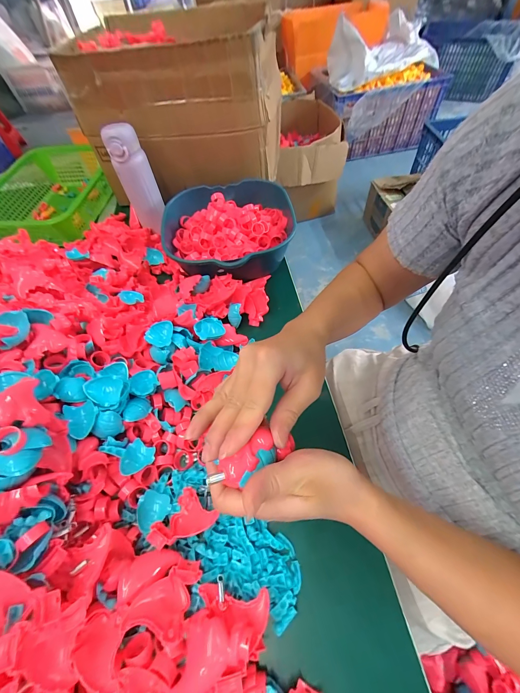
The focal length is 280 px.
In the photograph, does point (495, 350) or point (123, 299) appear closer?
point (495, 350)

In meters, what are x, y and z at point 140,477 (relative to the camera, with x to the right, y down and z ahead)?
(-0.156, 0.171, 0.370)

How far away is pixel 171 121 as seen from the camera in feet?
1.954

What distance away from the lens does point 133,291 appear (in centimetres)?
49.3

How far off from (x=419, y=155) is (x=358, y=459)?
2139 millimetres

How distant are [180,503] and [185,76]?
71.1cm

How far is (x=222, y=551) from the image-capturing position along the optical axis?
32.7 centimetres

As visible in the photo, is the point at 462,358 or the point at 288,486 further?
the point at 462,358

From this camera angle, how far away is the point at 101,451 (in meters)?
0.351

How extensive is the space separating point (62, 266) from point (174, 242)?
20.9 centimetres

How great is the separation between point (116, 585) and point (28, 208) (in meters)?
0.903

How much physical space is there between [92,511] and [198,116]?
27.70 inches

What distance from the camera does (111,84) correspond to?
1.713ft

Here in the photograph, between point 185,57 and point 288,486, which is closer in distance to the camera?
point 288,486

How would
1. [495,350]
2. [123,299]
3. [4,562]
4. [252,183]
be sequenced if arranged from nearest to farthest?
1. [495,350]
2. [4,562]
3. [123,299]
4. [252,183]

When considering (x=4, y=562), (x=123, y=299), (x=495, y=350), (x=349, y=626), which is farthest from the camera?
(x=123, y=299)

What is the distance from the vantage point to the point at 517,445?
0.216 meters

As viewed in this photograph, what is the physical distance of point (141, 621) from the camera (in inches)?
10.67

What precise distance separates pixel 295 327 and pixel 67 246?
0.580m

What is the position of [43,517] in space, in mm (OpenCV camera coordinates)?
(-218, 172, 286)

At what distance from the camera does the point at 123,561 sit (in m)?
0.307

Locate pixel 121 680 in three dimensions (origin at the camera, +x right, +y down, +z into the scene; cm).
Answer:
(-12.2, 29.5, 25.0)

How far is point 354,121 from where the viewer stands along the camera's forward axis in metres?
2.117
